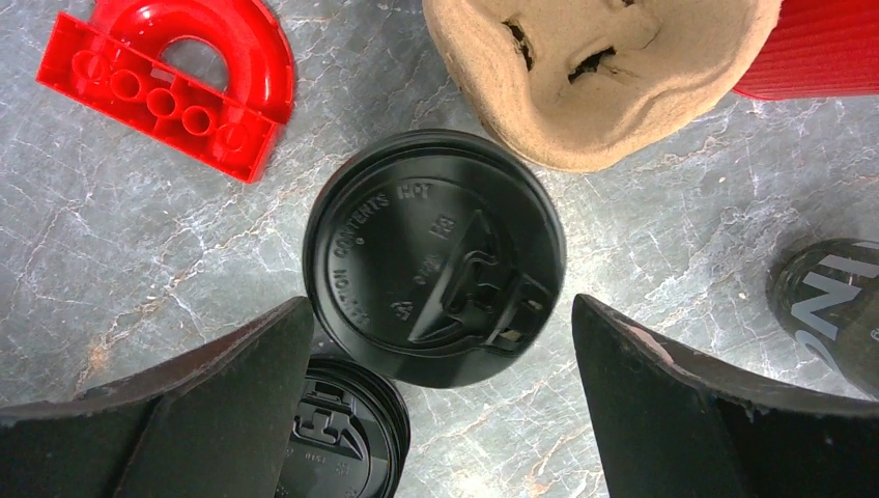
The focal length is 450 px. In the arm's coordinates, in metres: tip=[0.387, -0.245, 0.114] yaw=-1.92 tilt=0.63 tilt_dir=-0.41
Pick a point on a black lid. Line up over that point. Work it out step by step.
Black lid: pixel (434, 251)
Spot straight below the gripper: (440, 306)
Gap right in the picture: about -0.002 m
Gap up in the picture: about 0.020 m
Picture right, in the arm's axes = (cos(yaw), sin(yaw)) = (cos(-1.92), sin(-1.92)) = (-0.342, -0.940)
Picture up, in the arm's axes = (-sin(yaw), cos(yaw)) = (0.940, -0.342)
Move = gap right * picture right + gap up * picture up = -0.002 * (-0.342, -0.940) + 0.020 * (0.940, -0.342) = (0.019, -0.005) m
Goal = tip + move = (0.387, -0.245) + (0.019, -0.005) = (0.406, -0.250) m
Length of the move = sqrt(0.019^2 + (-0.005)^2) = 0.01965 m
Already lined up (within 0.02 m)? 0.01965 < 0.02, so yes
